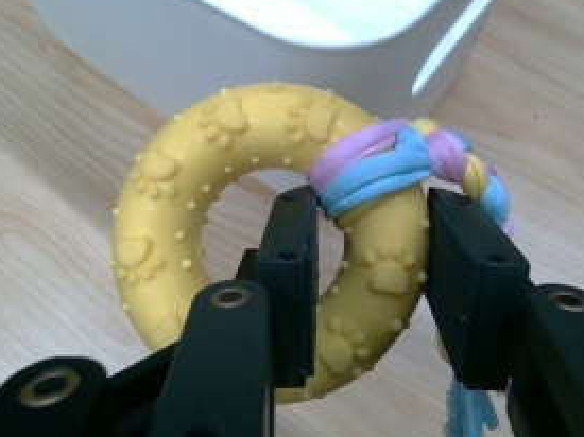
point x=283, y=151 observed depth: 10.2cm
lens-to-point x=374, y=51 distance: 13.5cm
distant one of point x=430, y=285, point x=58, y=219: point x=58, y=219
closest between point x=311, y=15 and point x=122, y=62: point x=122, y=62
